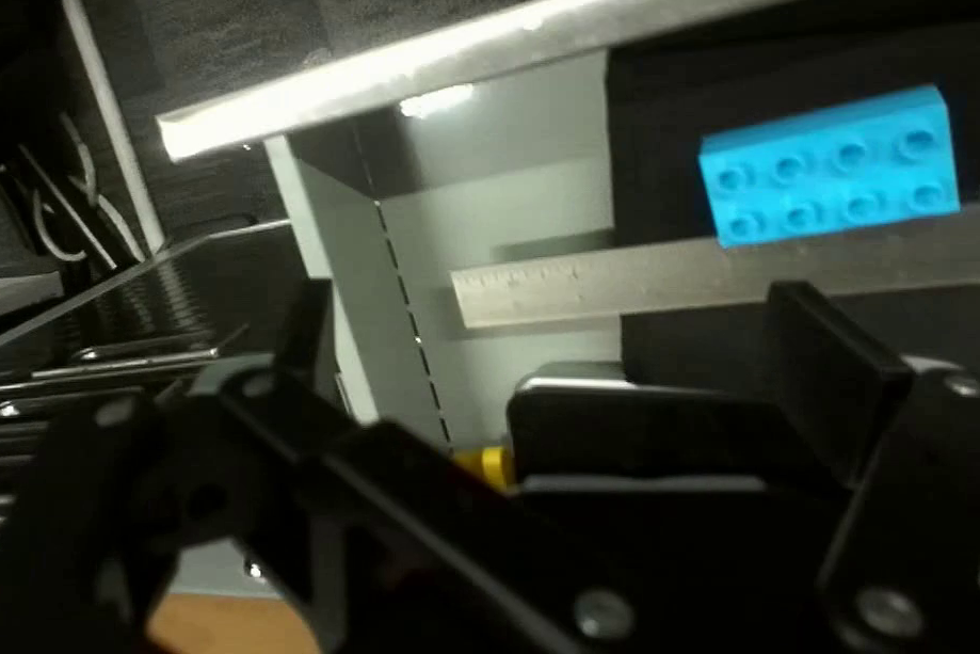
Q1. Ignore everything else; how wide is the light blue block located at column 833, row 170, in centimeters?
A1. 3.9 centimeters or so.

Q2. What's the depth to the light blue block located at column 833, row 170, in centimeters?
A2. Roughly 23.4 centimeters.

